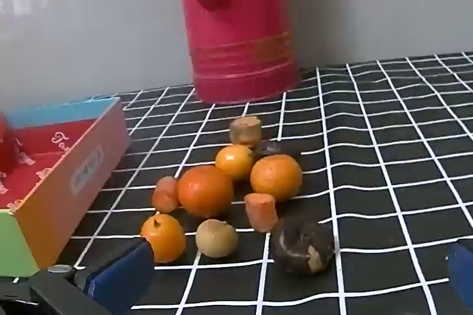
### Given that the dull orange-green fruit at (160, 229) won't move, must the dark fruit at (304, 248) go left or right to reach it?
left

### Would the dark fruit at (304, 248) be too wide for fingers opened to 20 mm? Yes or no?
yes

